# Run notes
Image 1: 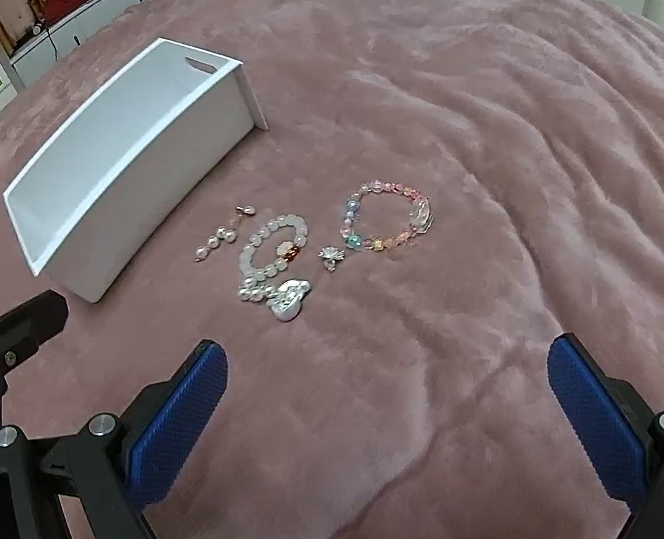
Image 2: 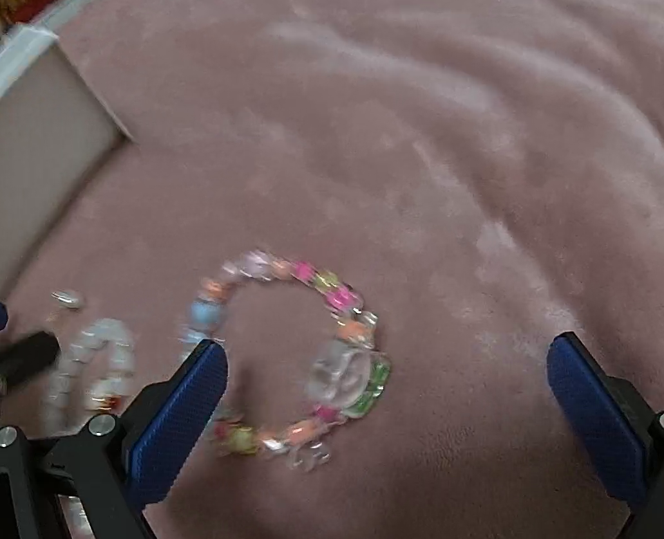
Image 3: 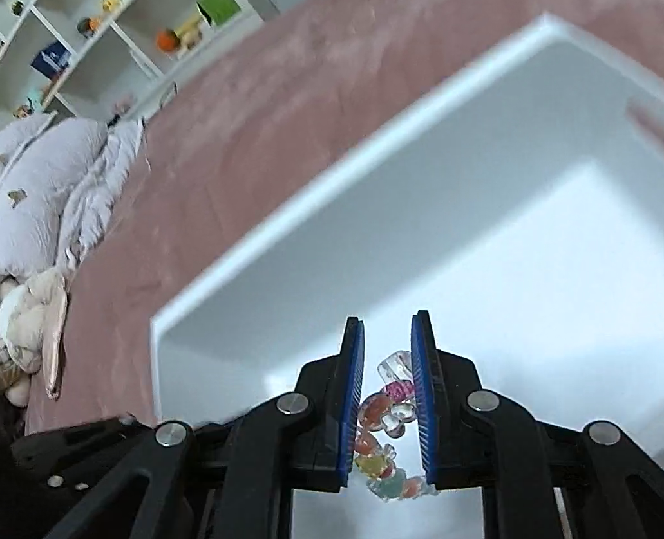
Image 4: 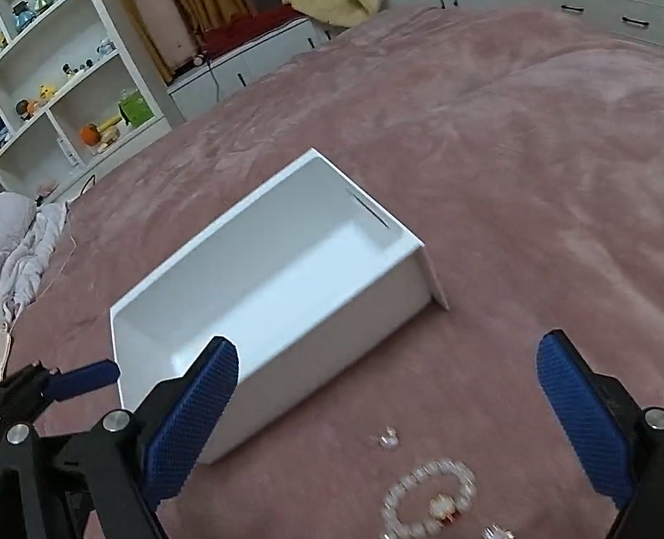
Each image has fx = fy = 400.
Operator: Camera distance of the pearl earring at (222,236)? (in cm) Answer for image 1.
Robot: 37.1 cm
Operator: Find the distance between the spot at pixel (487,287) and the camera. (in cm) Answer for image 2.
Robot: 11.8 cm
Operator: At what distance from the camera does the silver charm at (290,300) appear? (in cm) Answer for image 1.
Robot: 31.2 cm
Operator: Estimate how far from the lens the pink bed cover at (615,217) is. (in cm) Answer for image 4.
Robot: 30.7 cm
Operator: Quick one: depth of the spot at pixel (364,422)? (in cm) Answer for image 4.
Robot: 30.8 cm
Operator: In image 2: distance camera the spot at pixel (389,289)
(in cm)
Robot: 12.8 cm
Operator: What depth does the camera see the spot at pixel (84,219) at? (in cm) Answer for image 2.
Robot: 21.9 cm
